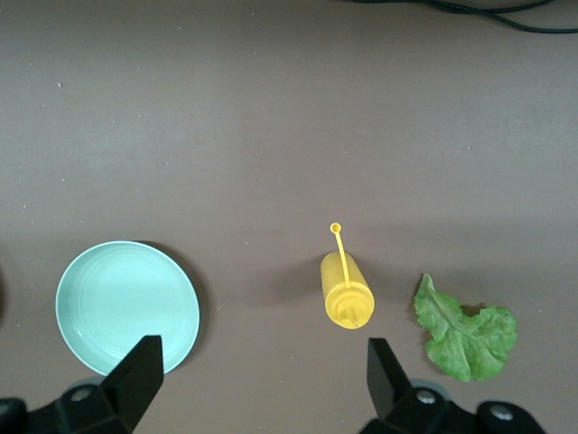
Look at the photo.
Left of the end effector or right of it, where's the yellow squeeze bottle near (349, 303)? Right.
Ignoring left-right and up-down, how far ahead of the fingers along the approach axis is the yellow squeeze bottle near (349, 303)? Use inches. 6.3 inches.
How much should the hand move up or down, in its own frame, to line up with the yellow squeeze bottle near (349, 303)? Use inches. 1.5 inches down.
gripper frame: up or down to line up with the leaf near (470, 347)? Down.
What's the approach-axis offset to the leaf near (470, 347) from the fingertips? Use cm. 29.0 centimetres.
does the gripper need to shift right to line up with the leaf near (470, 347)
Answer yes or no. Yes.
